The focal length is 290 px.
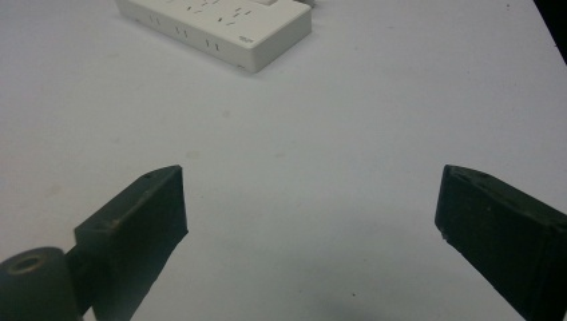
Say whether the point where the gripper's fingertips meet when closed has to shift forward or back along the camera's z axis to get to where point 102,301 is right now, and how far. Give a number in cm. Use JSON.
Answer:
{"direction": "back", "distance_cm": 5.1}

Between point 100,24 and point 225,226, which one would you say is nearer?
point 225,226

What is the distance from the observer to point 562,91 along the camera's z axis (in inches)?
8.28

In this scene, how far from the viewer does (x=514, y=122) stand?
19.5cm

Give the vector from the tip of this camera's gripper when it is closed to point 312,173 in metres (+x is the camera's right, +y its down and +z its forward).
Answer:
(0.009, 0.002, 0.068)

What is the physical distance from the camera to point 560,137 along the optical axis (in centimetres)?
18.5

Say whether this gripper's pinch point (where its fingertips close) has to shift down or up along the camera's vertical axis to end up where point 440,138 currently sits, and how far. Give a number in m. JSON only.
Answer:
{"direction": "up", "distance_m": 0.021}

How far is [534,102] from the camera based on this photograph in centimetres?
20.6

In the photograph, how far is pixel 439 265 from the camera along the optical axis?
140 mm

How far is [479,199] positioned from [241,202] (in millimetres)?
123

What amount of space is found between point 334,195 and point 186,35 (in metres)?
0.218

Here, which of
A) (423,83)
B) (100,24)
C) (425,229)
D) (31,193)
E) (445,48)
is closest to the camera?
(425,229)

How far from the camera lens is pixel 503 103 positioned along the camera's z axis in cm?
20.7

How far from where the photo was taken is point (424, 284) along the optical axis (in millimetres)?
136

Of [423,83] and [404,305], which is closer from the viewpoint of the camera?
[404,305]

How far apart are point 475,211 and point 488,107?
16.9cm

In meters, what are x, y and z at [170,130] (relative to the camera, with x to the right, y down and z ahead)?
(-0.083, -0.022, 0.214)

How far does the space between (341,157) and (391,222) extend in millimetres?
51

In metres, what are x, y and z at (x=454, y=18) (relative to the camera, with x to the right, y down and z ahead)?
(0.170, -0.141, 0.287)

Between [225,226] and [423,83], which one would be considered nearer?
[225,226]

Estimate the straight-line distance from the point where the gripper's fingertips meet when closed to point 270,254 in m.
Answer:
0.058

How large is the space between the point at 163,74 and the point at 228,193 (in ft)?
0.493

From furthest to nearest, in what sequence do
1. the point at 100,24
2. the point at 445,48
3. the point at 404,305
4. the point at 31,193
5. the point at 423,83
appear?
the point at 100,24 > the point at 445,48 > the point at 423,83 > the point at 31,193 > the point at 404,305

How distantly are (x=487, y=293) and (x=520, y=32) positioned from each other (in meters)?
0.251

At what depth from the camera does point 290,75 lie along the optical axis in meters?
0.247

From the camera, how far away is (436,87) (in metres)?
0.223

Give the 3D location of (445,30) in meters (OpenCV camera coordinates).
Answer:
(0.155, -0.124, 0.274)
